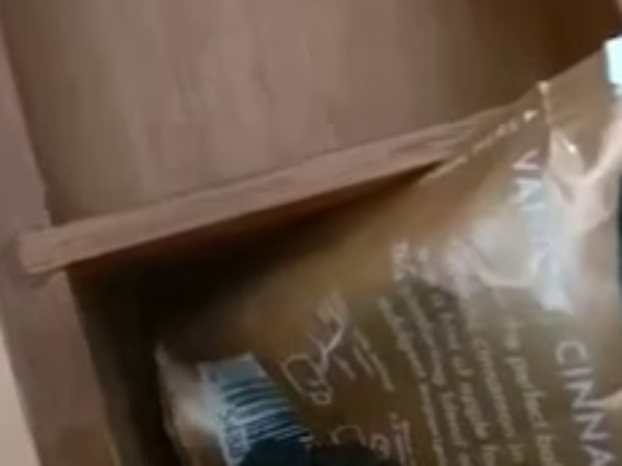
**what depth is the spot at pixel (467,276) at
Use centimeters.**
About 9 cm.

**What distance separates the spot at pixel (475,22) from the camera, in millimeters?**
The spot at pixel (475,22) sits about 131 mm away.

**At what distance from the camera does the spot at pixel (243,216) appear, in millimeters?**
93 mm, roughly.

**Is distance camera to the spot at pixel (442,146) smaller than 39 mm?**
No

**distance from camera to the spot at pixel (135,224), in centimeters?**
It's about 9 cm away.

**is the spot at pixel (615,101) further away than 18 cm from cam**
No

